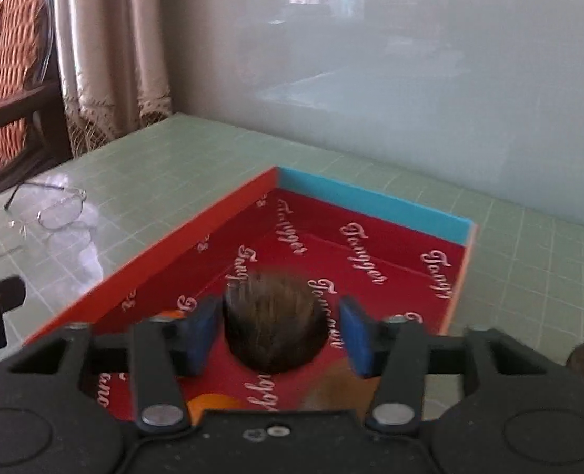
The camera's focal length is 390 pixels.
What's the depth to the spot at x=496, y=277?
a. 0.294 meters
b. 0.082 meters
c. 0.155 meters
a.
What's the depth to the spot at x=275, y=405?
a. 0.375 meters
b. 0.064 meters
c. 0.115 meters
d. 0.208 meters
d.
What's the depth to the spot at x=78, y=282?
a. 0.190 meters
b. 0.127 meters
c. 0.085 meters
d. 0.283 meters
d.
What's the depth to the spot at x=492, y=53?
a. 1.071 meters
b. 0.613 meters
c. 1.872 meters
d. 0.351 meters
d.
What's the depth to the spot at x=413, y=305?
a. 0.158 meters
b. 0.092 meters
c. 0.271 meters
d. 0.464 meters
c.
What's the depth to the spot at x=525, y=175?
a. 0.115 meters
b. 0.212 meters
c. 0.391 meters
c.
